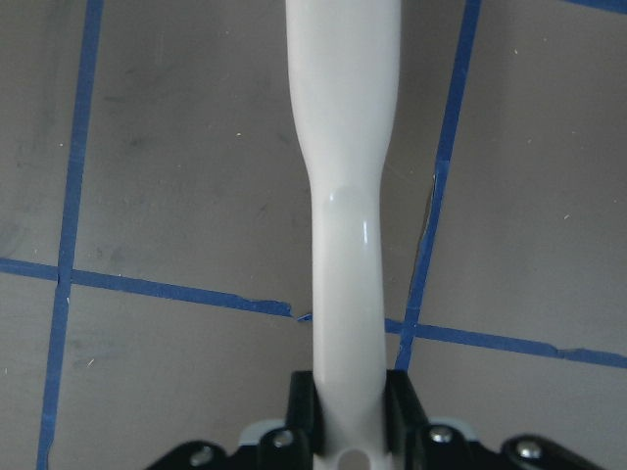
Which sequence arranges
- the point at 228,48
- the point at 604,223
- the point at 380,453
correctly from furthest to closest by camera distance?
1. the point at 604,223
2. the point at 228,48
3. the point at 380,453

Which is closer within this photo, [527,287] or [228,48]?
[228,48]

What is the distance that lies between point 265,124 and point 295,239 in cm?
7.8

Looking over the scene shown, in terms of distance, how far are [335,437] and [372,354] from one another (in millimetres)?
27

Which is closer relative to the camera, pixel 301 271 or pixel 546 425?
pixel 301 271

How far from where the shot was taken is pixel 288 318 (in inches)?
12.32

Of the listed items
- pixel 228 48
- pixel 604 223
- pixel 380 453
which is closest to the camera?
pixel 380 453

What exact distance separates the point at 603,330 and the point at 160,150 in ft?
1.086

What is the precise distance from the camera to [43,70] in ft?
0.939

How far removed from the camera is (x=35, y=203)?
297 millimetres

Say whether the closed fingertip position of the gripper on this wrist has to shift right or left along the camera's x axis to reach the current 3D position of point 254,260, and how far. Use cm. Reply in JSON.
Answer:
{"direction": "left", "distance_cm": 5.3}

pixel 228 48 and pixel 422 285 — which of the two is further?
pixel 422 285

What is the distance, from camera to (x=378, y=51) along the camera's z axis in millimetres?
154

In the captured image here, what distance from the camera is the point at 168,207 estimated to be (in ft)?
0.985

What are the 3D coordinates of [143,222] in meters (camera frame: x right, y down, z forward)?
(-0.113, -0.009, 0.301)

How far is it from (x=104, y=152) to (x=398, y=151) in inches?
7.54

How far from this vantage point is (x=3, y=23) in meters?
0.282

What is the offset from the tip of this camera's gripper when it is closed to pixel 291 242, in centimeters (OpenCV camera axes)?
(-2.8, -5.4, 14.6)

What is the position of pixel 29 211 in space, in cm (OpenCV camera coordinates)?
(-18.7, -1.7, 29.7)

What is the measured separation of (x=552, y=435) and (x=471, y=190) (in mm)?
191

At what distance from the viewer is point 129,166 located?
0.971 ft

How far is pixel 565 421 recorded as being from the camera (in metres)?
0.330

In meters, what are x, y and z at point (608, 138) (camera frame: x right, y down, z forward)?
(0.198, -0.066, 0.304)

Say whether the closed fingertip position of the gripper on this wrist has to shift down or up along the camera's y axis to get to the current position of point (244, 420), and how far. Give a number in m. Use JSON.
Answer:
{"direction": "down", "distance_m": 0.072}

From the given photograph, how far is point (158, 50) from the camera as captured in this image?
0.287 meters

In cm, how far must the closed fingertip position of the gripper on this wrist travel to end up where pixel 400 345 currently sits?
16.6

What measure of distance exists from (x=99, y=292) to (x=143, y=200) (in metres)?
0.070
